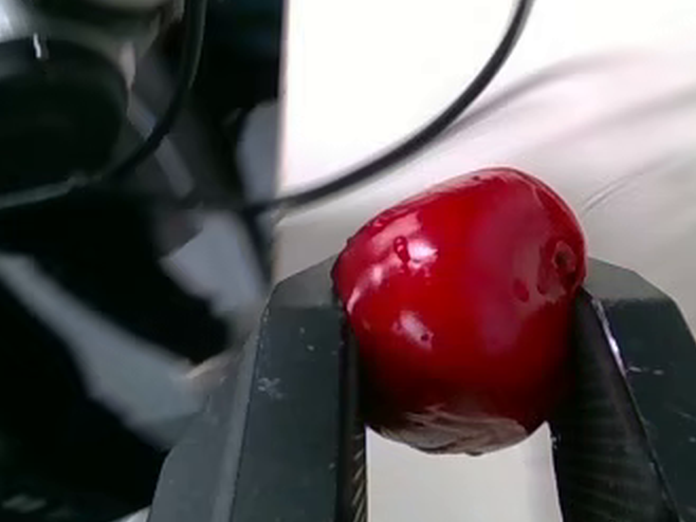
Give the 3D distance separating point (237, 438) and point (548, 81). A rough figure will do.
277 mm.

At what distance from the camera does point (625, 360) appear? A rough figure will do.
69 mm.

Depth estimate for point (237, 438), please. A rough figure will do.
65 mm.

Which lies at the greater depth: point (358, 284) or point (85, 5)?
Point (85, 5).

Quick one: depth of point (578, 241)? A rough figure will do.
82 mm.

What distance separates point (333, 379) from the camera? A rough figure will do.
69 mm.

